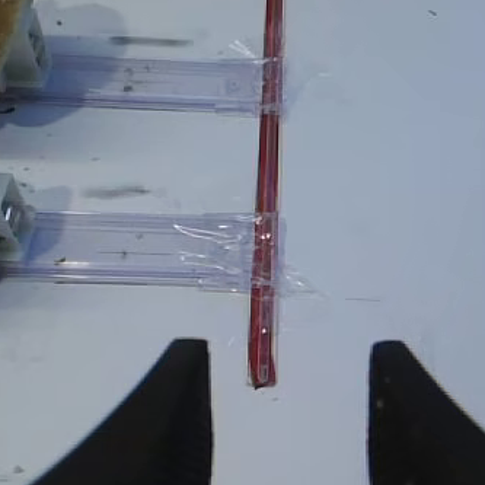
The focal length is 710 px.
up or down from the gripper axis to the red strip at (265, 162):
Down.
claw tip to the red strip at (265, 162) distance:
0.257 m.
